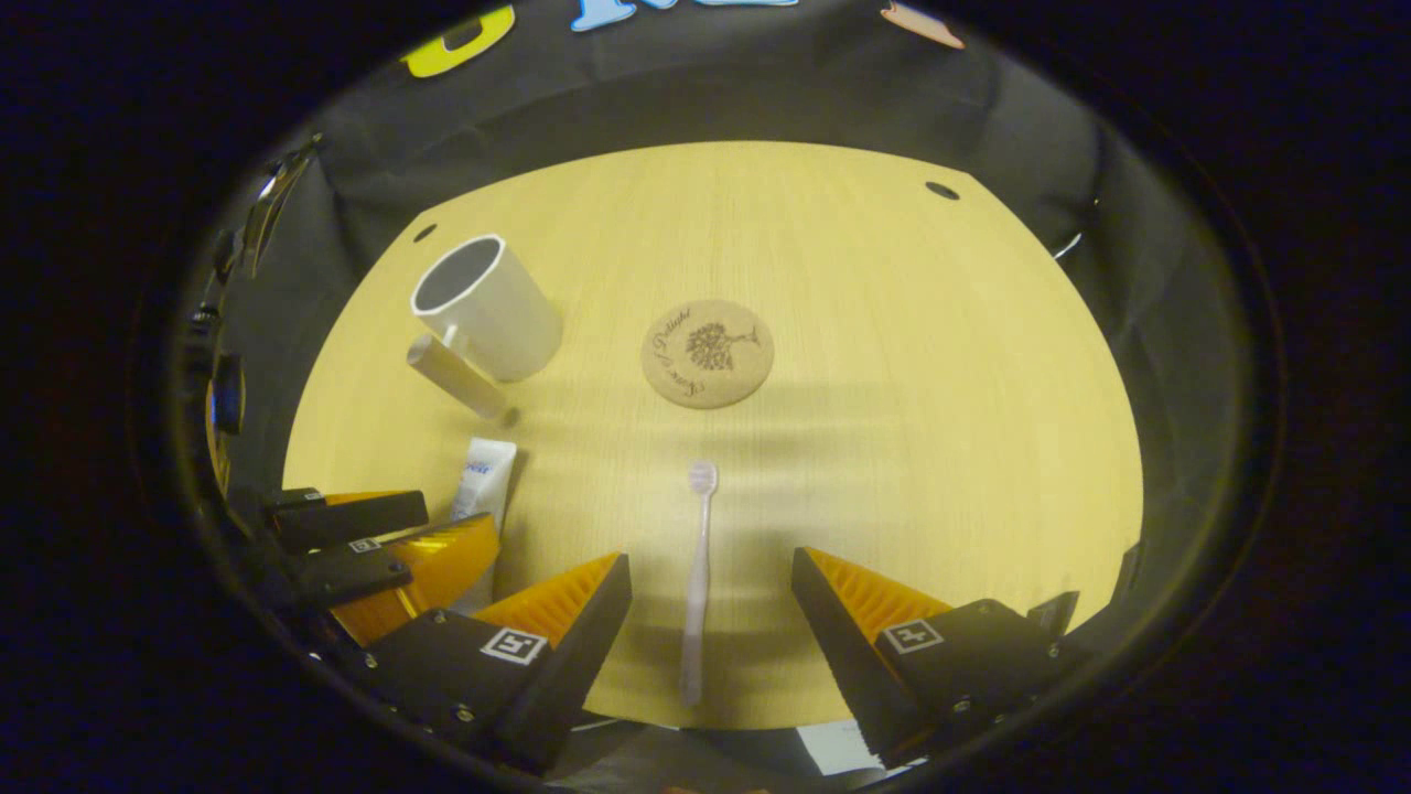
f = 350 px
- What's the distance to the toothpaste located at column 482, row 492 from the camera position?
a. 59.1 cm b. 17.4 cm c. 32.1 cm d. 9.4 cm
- b
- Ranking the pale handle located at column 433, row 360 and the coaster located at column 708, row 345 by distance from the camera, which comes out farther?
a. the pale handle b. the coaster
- b
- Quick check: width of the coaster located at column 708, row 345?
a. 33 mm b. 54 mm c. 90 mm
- c
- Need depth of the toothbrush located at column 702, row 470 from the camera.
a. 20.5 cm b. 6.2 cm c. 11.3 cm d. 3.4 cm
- a
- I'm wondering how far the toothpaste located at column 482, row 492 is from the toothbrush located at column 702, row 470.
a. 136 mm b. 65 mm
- a
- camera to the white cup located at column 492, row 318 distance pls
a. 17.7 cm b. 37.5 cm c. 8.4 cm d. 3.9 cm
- a
